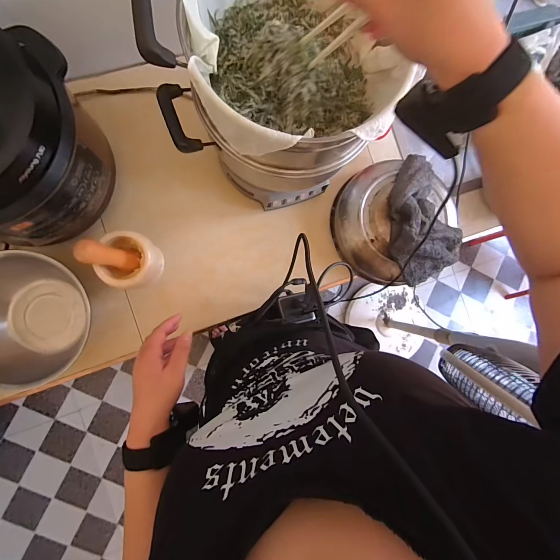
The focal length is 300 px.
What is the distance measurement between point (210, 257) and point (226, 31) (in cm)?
38.4

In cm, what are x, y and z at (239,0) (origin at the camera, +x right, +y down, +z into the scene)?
(-5.5, -38.7, 41.9)

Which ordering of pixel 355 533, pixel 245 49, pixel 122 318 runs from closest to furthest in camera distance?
pixel 355 533, pixel 245 49, pixel 122 318

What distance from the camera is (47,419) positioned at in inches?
47.05

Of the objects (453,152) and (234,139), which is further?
(234,139)

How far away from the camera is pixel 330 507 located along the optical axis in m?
0.198

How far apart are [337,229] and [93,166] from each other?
1.504 feet

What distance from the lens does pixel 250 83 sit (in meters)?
0.416

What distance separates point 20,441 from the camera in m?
1.177

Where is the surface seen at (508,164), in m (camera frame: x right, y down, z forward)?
(0.185, -0.093, 0.245)

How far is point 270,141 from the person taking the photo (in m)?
0.351

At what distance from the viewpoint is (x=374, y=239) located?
61.3cm

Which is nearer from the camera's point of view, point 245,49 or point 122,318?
point 245,49

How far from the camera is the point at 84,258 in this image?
471 millimetres

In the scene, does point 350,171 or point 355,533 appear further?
point 350,171

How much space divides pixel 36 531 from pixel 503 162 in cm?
177.0

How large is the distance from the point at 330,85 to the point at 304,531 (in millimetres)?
483

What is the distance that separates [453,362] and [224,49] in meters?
0.621

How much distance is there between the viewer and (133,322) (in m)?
0.614

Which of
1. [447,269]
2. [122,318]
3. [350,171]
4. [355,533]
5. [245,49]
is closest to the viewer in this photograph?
[355,533]

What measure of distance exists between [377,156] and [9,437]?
1.621 meters

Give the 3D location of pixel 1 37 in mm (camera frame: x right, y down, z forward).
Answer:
(-340, -296, 371)

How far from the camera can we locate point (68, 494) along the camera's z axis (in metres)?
1.188
